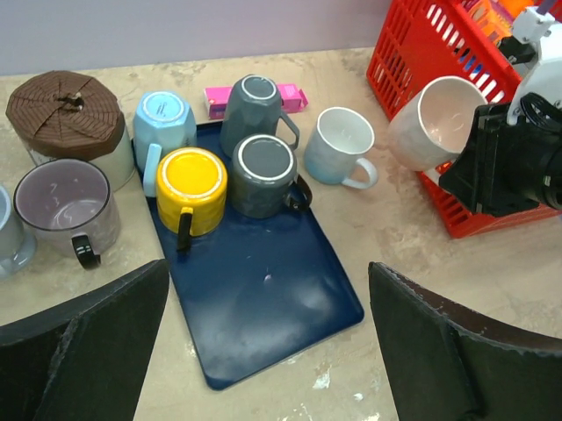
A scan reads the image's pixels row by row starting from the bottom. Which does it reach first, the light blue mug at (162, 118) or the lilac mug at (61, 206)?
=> the lilac mug
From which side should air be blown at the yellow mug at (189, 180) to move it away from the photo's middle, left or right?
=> right
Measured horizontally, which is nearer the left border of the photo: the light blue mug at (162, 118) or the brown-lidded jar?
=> the brown-lidded jar
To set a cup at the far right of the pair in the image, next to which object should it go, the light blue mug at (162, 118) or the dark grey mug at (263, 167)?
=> the dark grey mug
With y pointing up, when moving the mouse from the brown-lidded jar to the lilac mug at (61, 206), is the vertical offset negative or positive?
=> negative
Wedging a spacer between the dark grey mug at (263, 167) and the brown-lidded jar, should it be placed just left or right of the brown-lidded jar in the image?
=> right
